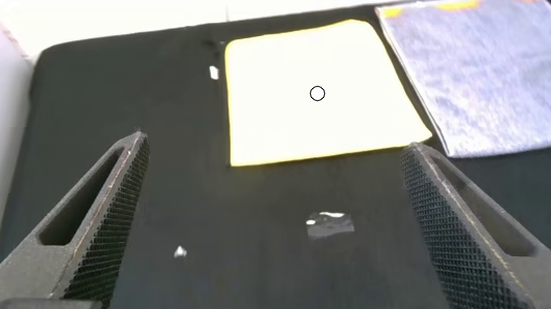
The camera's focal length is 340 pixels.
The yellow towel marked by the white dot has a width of 288 mm.
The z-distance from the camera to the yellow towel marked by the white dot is 548 mm.
